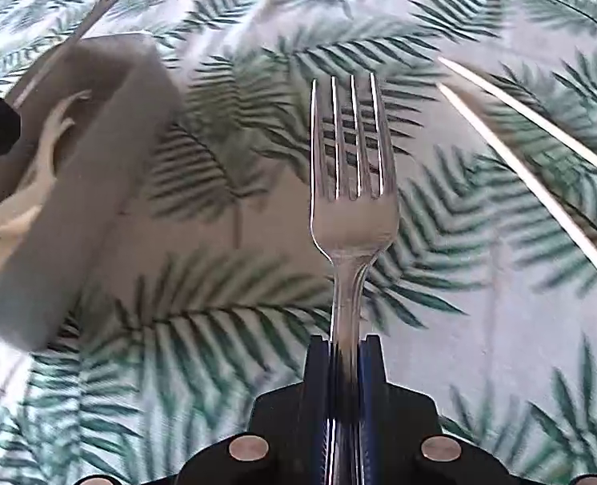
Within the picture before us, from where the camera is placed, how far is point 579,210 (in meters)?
0.216

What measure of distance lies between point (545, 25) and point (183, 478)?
0.359m

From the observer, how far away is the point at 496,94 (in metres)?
0.267

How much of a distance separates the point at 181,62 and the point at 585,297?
322 mm

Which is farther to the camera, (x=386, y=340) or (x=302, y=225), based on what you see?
(x=302, y=225)

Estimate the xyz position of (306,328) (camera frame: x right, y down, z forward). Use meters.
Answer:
(0.003, 0.038, 0.217)

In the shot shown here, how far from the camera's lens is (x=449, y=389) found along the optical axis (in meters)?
0.187

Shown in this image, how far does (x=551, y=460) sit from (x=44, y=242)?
0.817 feet

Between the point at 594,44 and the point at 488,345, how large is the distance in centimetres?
24.0

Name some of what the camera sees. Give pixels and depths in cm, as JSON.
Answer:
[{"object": "tray", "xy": [106, 180], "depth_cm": 26.5}, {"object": "steel fork", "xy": [352, 172], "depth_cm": 15.5}, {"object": "leaf-print cloth", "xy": [506, 412], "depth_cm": 17.5}]

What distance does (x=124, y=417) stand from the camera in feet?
0.691

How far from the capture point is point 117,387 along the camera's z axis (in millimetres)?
220

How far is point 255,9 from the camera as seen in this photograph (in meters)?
0.383

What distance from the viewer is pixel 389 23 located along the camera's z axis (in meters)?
0.330

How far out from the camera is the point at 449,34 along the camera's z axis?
1.023 ft

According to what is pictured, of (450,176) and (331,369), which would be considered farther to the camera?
(450,176)

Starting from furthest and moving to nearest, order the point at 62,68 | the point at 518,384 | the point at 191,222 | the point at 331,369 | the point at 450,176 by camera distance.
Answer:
the point at 62,68
the point at 191,222
the point at 450,176
the point at 518,384
the point at 331,369

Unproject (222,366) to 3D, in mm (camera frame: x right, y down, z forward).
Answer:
(-35, 55, 216)
